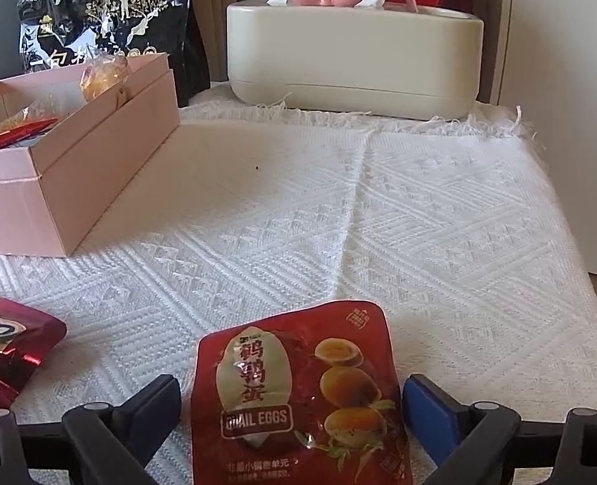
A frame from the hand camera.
(1) Depth-wise, the white woven cloth located at [406, 207] or the cream tissue holder located at [354, 58]: which comes first?
Solution: The white woven cloth
(2) From the camera's point of view, is the red quail-egg packet located at [300, 403] more than 200 millimetres away? Answer yes or no.
Solution: No
(3) Using depth, how far is the red quail-egg packet located at [300, 403] from the white woven cloth located at [406, 207]? Spell it out.
Solution: One hundred seventy-two millimetres
(4) Can you estimate how far the surface at [513, 136] is from the surface at [313, 92]? Spell it out.
Solution: One hundred eighty-three millimetres
(5) Of the surface at [493, 283] and the black snack bag located at [109, 31], which lies nearer to the camera?
Solution: The surface at [493, 283]
(6) what's the gap in depth from the surface at [322, 403] to the surface at [588, 354]
Spell it out.
Solution: Forty-three millimetres
(7) Is the surface at [513, 136] nearer the camera than the surface at [292, 458] is? Answer yes or no.
Solution: No
